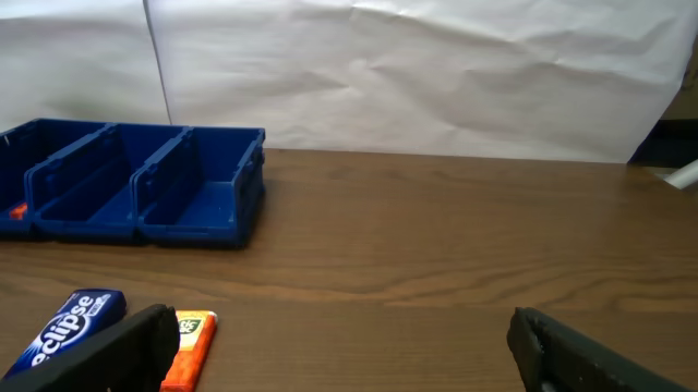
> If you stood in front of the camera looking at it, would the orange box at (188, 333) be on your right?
yes
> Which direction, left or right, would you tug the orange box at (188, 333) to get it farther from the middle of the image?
left
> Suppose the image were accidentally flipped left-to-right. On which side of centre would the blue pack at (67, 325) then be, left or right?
right
